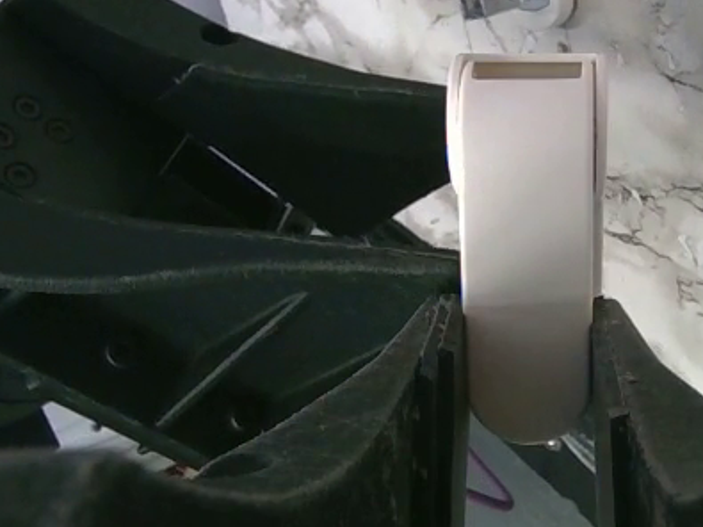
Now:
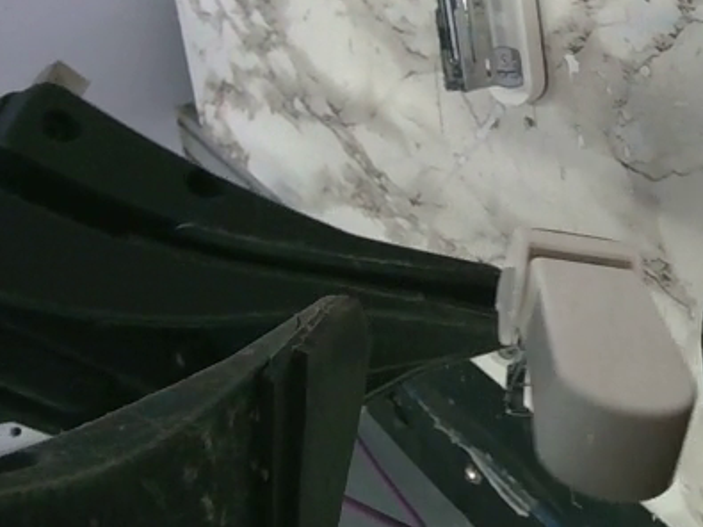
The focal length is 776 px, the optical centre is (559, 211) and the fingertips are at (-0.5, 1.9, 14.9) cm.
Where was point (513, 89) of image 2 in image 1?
[539, 12]
